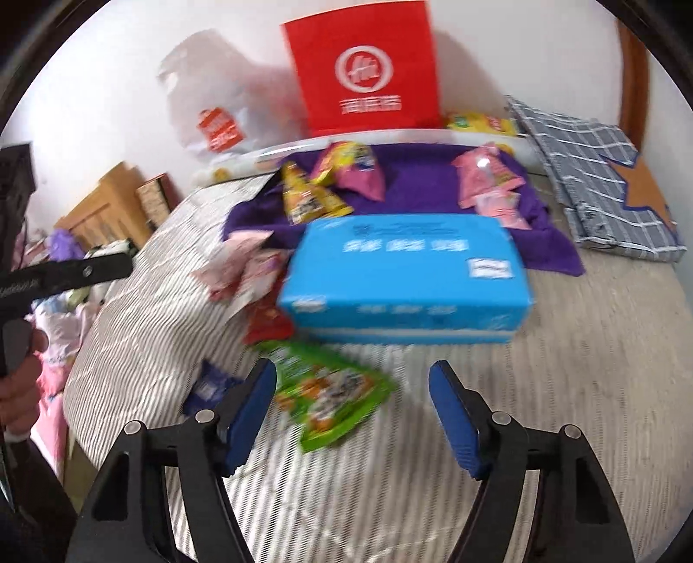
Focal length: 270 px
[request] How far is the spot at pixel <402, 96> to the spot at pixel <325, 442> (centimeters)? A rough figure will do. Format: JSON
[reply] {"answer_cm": 45}
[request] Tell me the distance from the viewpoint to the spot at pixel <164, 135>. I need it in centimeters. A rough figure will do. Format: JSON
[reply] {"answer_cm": 54}
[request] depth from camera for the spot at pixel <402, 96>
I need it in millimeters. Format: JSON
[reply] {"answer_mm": 328}
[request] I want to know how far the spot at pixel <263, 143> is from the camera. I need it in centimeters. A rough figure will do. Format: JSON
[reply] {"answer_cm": 41}
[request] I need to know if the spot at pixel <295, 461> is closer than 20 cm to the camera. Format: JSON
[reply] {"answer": true}
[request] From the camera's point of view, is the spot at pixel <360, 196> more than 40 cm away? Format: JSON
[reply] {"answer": false}
